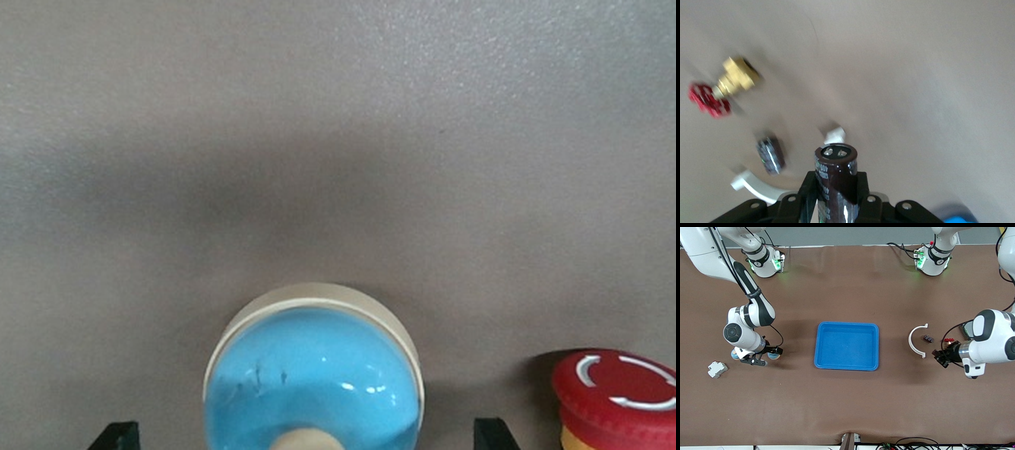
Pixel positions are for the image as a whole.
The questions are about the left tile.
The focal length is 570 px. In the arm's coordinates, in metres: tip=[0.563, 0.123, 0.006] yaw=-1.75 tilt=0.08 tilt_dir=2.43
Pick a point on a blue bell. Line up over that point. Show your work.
Blue bell: at (315, 401)
Going straight down, the gripper lands at: (306, 430)
Error right in the image ≈ 0.005 m
Error up in the image ≈ 0.021 m
Image right, in the arm's axes = (cos(yaw), sin(yaw)) = (cos(-1.75), sin(-1.75)) = (-0.178, -0.984)
Image up, in the arm's axes = (-sin(yaw), cos(yaw)) = (0.984, -0.178)
Move = error right × image right + error up × image up = 0.005 × (-0.178, -0.984) + 0.021 × (0.984, -0.178) = (0.020, -0.009) m
Target = tip + move = (0.563, 0.123) + (0.020, -0.009) = (0.583, 0.114) m
Length of the move = √(0.020² + (-0.009)²) = 0.022 m
Already lined up (within 0.02 m)? 0.022 ≥ 0.02, so no
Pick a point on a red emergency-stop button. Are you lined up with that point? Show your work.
Red emergency-stop button: at (628, 419)
Going straight down, the gripper lands at: (306, 430)
Error right in the image ≈ 0.083 m
Error up in the image ≈ 0.015 m
Image right, in the arm's axes = (cos(yaw), sin(yaw)) = (cos(-1.75), sin(-1.75)) = (-0.178, -0.984)
Image up, in the arm's axes = (-sin(yaw), cos(yaw)) = (0.984, -0.178)
Move = error right × image right + error up × image up = 0.083 × (-0.178, -0.984) + 0.015 × (0.984, -0.178) = (0.000, -0.084) m
Target = tip + move = (0.563, 0.123) + (0.000, -0.084) = (0.563, 0.039) m
Length of the move = √(0.000² + (-0.084)²) = 0.084 m
Lined up (within 0.02 m)? 0.084 ≥ 0.02, so no
